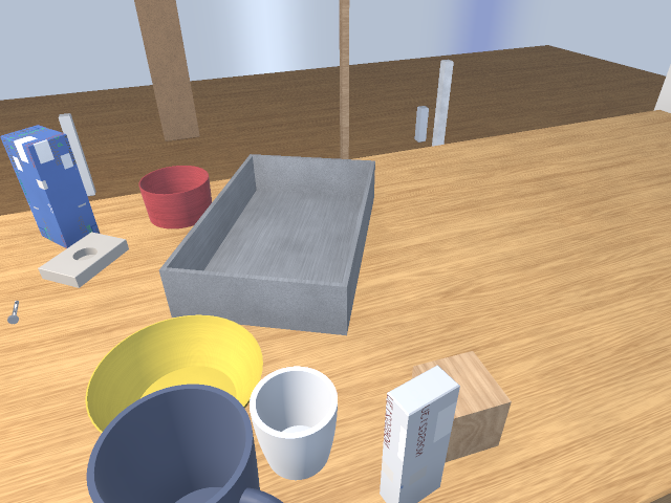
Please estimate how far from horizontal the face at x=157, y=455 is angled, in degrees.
88°
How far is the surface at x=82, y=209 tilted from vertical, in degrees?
0°
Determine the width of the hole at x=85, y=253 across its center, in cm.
2.7 cm
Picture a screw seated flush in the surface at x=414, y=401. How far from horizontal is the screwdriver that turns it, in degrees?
90°
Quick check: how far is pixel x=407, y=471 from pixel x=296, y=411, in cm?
10.9 cm
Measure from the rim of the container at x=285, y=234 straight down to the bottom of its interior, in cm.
5.5 cm
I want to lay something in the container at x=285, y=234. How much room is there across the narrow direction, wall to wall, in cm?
17.1 cm
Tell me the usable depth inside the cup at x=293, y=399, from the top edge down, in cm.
5.6 cm
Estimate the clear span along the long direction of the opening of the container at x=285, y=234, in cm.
27.6 cm
